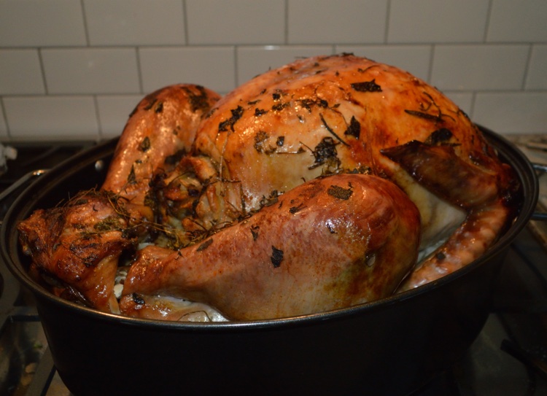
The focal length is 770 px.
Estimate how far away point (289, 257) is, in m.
0.506
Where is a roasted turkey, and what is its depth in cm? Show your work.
Position in the image: (278, 167)
Edges: (22, 222), (507, 167)
Size in the image = sqrt((507 - 22)^2 + (222 - 167)^2) = 488 px
Actual size ≈ 36.0 cm
Depth = focal length * actual size / size in the image = 770 * 36.0 / 488 = 56.8 cm
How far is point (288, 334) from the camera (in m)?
0.462
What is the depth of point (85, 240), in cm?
53.6
